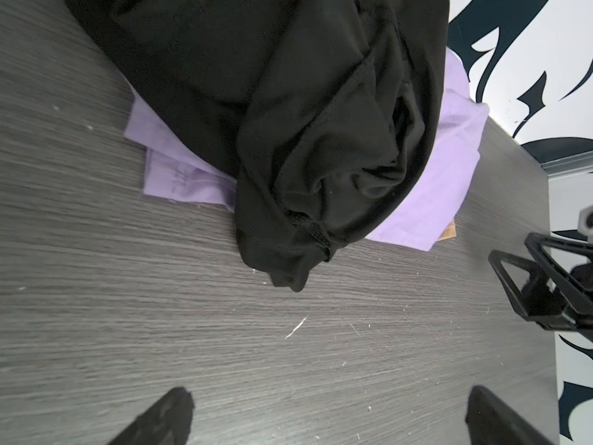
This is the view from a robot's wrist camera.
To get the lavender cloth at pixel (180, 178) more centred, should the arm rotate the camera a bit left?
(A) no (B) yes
B
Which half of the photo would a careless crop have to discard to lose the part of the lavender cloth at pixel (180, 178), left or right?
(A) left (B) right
A
